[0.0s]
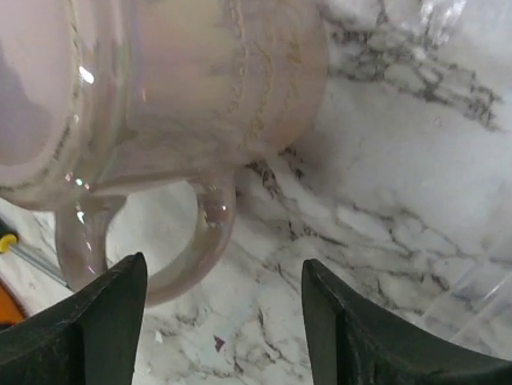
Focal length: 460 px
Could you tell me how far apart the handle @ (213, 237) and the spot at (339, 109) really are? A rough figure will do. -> 3in.
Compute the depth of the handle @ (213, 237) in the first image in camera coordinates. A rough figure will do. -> 7in.
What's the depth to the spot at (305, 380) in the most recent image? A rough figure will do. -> 9in.
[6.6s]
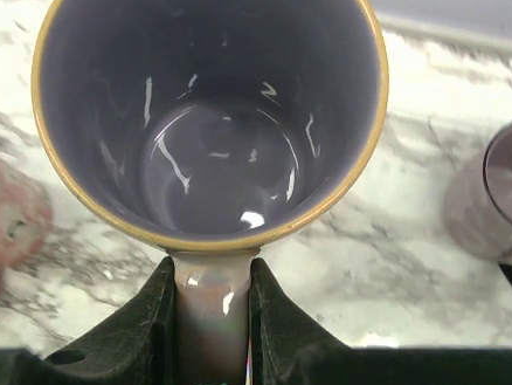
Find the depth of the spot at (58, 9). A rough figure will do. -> 4in.
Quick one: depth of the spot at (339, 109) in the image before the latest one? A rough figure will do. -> 7in.
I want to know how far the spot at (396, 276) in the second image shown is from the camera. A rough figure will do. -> 15in.
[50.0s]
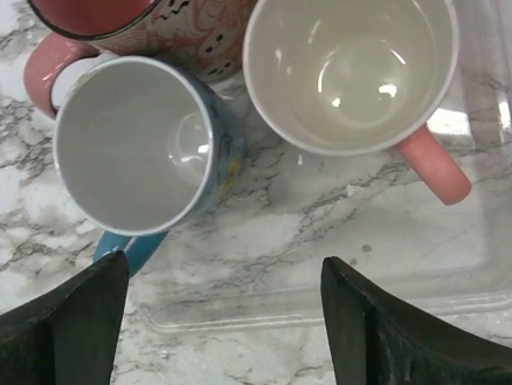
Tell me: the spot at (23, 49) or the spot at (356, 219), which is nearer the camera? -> The spot at (356, 219).
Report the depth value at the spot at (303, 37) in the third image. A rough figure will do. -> 8in.
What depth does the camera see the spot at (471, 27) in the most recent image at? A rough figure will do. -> 10in.
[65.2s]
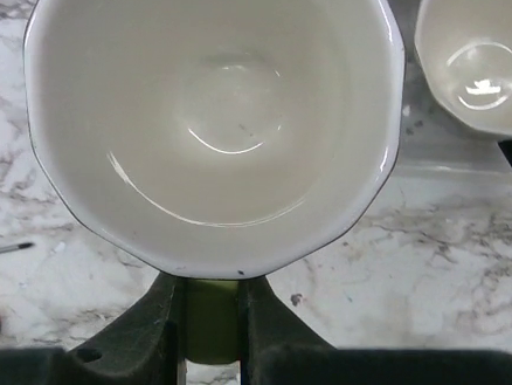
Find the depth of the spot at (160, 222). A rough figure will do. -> 4in.
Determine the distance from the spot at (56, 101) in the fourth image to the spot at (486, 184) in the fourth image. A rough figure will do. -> 10in.
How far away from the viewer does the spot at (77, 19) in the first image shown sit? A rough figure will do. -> 4in.
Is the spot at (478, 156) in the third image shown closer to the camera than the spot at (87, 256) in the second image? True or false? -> True.
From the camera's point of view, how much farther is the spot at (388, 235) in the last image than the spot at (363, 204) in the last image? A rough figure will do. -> 8in.
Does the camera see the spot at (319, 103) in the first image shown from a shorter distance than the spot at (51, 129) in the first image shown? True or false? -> False.
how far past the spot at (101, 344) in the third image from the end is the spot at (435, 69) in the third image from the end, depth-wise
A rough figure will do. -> 14in.
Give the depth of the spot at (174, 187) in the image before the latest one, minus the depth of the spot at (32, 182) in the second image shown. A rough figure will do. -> -4in.
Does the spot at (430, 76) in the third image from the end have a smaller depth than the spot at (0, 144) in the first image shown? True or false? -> False.
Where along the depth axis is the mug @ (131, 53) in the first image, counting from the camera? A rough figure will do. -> 4in.
